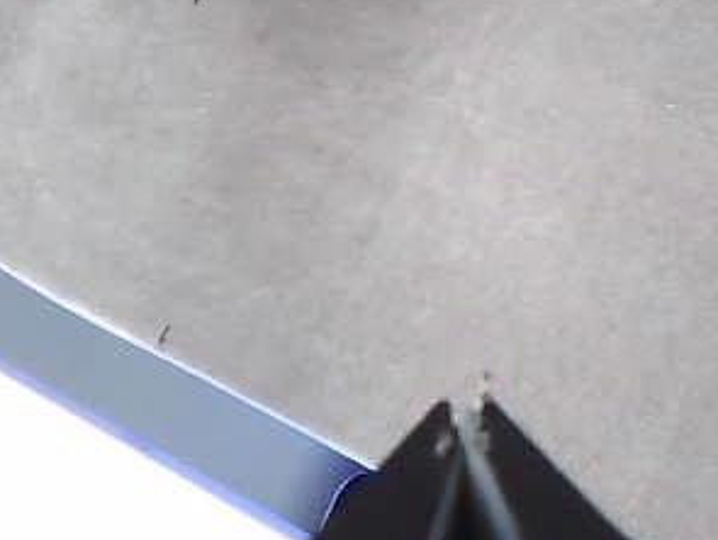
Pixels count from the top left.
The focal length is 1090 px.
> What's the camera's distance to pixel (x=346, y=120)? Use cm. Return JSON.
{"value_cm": 46.9}
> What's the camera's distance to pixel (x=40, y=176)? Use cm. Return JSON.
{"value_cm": 53.7}
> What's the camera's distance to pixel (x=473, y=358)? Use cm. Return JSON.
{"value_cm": 42.5}
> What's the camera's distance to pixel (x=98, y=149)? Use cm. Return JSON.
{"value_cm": 52.5}
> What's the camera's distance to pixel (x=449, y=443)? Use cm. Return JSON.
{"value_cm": 11.6}
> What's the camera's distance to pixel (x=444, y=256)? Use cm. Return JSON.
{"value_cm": 43.8}
